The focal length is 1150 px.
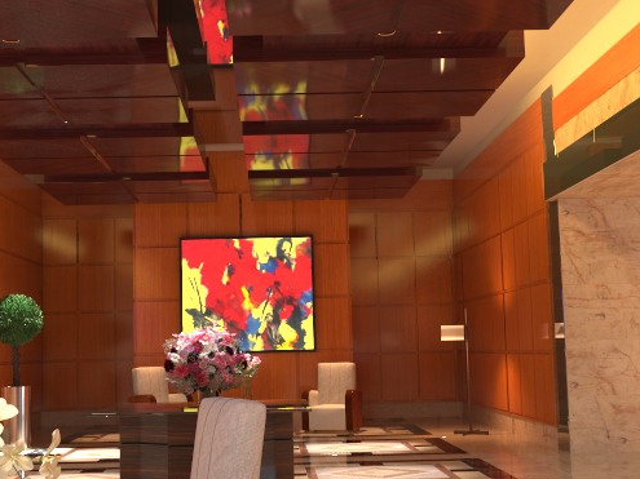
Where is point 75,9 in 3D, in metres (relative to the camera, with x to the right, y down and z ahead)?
(-1.51, -1.42, 7.00)

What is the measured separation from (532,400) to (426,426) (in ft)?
10.7

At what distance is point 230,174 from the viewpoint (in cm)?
1720

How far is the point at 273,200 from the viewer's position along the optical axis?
16.3 metres

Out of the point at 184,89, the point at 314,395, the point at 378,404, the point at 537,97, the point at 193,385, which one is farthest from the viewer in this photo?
the point at 378,404

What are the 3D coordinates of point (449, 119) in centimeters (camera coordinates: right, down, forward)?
(128, -119, 1139)

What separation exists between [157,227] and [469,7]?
10.5 meters

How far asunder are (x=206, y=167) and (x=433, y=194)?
6.34m

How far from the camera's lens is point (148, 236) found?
17027 mm

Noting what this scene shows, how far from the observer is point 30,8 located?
6.94 metres

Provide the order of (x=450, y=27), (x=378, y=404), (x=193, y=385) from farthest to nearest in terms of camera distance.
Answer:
(x=378, y=404) > (x=193, y=385) > (x=450, y=27)

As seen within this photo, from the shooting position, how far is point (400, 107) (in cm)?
1018

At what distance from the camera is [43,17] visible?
7.14 m

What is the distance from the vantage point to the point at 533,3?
7167mm

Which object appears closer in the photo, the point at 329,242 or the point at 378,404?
the point at 329,242

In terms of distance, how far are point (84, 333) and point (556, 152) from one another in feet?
31.2

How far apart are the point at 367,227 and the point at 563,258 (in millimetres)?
7147

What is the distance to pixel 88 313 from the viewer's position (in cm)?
1907

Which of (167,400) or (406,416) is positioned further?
(406,416)

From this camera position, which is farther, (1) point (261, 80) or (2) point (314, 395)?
(2) point (314, 395)

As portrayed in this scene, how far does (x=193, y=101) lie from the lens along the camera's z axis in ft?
45.0

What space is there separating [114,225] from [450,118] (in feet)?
30.3

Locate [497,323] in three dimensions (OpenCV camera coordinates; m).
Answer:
(2.43, 1.15, 15.85)
